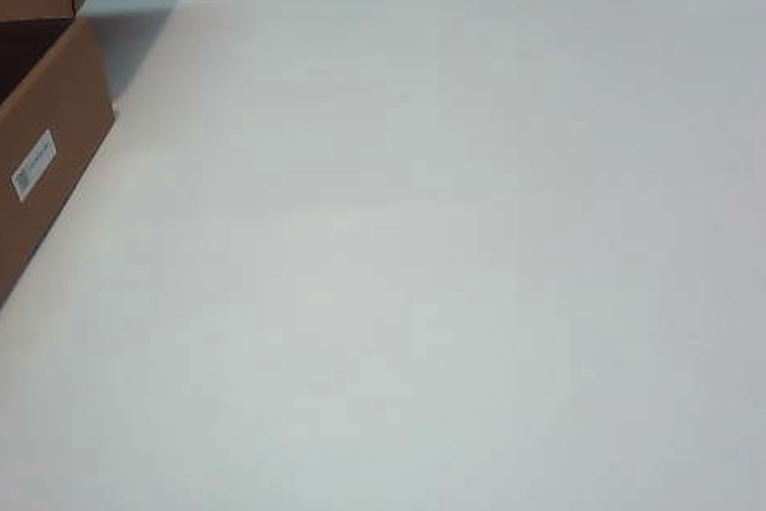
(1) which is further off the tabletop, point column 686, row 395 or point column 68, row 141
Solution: point column 68, row 141
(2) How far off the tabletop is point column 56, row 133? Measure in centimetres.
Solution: around 3 centimetres
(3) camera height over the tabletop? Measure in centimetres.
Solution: around 20 centimetres
